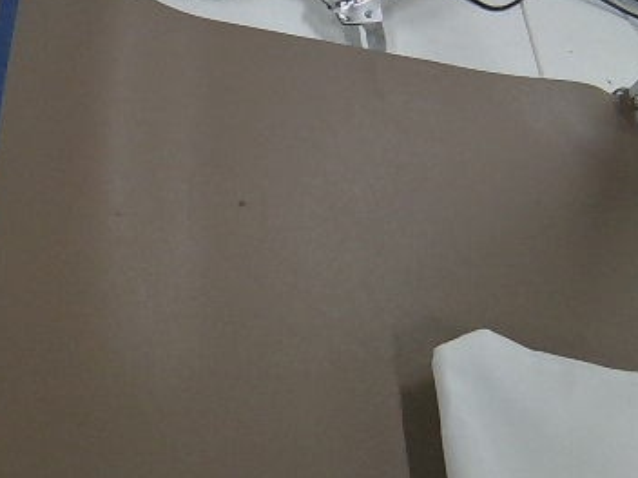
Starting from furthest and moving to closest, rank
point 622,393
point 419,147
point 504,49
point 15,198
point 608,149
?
point 504,49, point 608,149, point 419,147, point 622,393, point 15,198

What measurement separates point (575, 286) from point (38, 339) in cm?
26.8

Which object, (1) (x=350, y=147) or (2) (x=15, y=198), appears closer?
(2) (x=15, y=198)

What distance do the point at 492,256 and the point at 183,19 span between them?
203mm

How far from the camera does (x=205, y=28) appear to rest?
1.460 feet

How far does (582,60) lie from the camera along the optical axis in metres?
0.72

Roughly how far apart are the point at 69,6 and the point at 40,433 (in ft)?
0.72

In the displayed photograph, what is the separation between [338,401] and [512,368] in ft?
0.29

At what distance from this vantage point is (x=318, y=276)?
1.283 feet

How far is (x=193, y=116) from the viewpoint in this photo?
412mm

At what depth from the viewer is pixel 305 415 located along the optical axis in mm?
353

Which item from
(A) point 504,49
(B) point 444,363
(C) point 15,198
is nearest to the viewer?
(C) point 15,198

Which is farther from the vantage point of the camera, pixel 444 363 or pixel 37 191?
pixel 444 363

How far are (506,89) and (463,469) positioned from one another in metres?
0.24

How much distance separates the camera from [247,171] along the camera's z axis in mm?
407

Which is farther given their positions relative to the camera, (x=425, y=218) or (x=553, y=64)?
(x=553, y=64)

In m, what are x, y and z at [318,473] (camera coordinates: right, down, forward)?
(-0.001, 0.094, 0.342)

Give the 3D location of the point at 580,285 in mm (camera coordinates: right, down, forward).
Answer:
(133, 23, 446)

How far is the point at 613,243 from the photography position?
47.0 centimetres

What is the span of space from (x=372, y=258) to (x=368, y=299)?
0.076 feet

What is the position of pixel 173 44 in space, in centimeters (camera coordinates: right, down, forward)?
(-7.6, -10.1, 43.1)

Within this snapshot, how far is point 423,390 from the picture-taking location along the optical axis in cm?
38.1

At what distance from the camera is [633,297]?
455 millimetres
